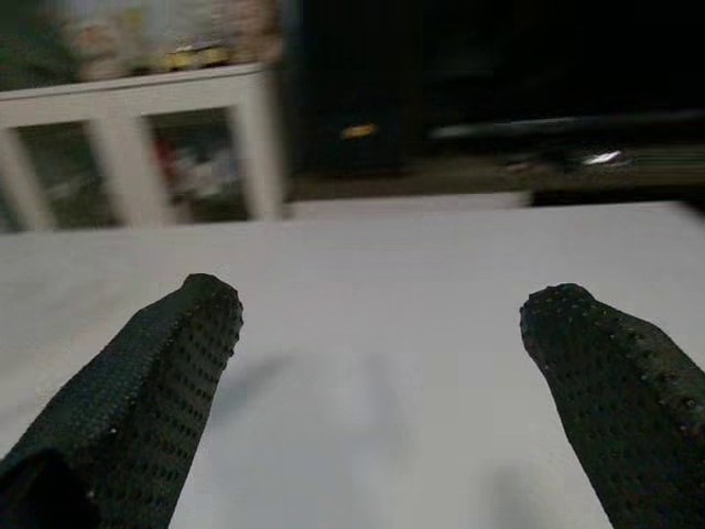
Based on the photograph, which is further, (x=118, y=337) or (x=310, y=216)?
(x=310, y=216)

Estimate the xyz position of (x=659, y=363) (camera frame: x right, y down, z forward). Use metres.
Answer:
(0.045, 0.015, 0.066)

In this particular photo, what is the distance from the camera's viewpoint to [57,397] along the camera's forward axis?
6.1 cm

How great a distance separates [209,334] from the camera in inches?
3.35

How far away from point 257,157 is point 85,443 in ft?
3.351

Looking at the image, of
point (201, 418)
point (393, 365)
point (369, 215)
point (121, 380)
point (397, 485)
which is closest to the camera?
point (121, 380)

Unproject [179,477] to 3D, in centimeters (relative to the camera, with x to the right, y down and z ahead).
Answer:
(-2.9, 3.6, 7.3)

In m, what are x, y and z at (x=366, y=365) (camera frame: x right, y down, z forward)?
(0.009, 0.073, 0.314)

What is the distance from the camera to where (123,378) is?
0.205 ft

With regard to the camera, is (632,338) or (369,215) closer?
(632,338)

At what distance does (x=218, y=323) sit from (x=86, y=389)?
0.100ft

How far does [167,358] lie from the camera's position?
0.068 m

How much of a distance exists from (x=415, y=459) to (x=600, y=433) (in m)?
0.181

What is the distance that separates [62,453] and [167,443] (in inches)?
0.70

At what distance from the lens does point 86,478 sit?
0.053 meters

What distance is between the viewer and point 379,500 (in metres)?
0.221

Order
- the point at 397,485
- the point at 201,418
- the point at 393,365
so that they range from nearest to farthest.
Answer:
the point at 201,418 < the point at 397,485 < the point at 393,365

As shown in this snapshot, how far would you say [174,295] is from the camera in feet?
0.276

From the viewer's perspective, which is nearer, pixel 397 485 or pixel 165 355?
pixel 165 355

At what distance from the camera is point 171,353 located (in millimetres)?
69

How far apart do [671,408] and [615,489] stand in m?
0.021

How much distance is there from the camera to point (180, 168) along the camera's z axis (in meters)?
1.113
